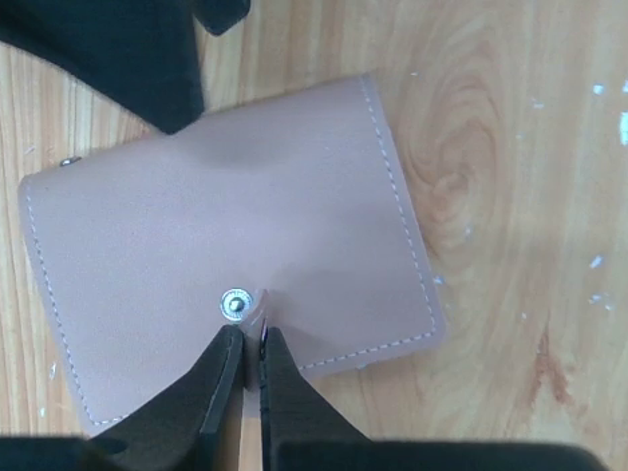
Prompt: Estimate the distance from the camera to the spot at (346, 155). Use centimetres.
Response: 16.9 cm.

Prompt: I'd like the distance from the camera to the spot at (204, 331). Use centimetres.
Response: 17.3 cm.

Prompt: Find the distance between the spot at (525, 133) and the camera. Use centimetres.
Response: 16.8 cm.

